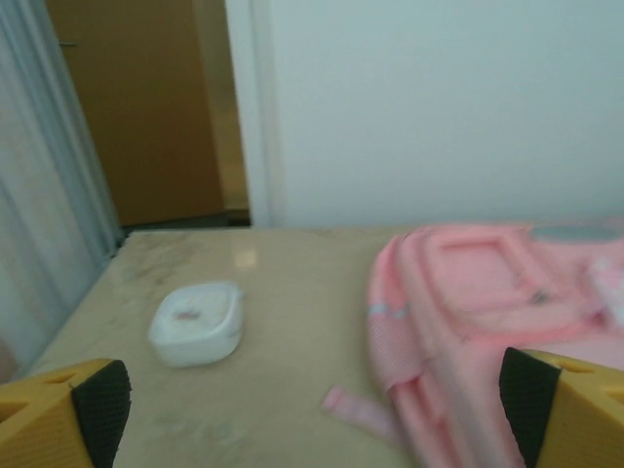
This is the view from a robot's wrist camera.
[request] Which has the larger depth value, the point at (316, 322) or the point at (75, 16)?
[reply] The point at (75, 16) is farther.
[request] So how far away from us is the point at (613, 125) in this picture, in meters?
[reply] 0.605 m.
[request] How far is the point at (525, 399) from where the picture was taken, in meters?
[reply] 0.085 m from the camera.
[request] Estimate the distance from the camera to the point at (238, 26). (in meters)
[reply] 0.538 m.
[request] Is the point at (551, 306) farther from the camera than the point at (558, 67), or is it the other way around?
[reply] The point at (558, 67).
